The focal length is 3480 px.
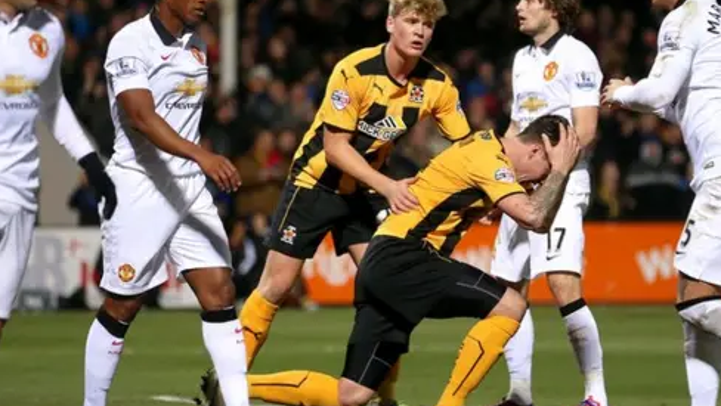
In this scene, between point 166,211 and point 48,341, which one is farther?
point 48,341

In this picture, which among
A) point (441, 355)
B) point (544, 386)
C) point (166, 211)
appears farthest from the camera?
point (441, 355)

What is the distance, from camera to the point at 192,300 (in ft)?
136

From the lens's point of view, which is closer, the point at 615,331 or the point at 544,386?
the point at 544,386

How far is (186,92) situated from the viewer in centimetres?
1861

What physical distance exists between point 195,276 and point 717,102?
293 centimetres

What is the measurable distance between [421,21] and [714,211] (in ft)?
7.74

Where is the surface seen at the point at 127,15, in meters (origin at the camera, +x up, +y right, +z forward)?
(2.68, -3.33, 49.71)

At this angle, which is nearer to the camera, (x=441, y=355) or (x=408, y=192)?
(x=408, y=192)

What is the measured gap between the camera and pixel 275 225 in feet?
68.0

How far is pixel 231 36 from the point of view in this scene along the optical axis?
4818cm

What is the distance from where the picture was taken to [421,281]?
1885 centimetres

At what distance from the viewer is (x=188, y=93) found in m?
18.6

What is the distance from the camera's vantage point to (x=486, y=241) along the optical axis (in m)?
42.0

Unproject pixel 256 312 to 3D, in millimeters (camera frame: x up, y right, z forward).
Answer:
(-647, -616, 20566)

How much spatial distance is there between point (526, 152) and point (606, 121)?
2959cm

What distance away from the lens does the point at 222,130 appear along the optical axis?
44152 mm

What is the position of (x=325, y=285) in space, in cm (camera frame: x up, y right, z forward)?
(-101, -42, 4238)

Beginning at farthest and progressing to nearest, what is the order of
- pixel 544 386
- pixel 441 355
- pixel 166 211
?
pixel 441 355 > pixel 544 386 > pixel 166 211

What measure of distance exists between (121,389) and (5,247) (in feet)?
30.9

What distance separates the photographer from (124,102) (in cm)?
1798

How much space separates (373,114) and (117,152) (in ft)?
6.26

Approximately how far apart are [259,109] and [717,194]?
28.8 meters
